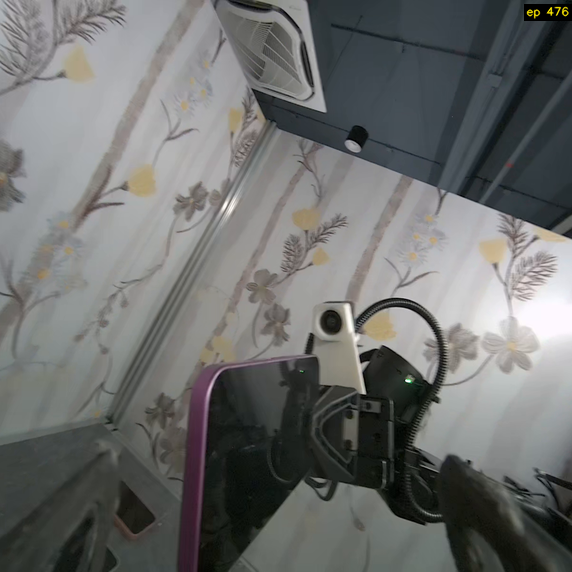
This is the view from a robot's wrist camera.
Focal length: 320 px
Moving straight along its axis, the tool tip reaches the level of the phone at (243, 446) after 2.7 cm.
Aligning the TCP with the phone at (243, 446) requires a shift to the left.
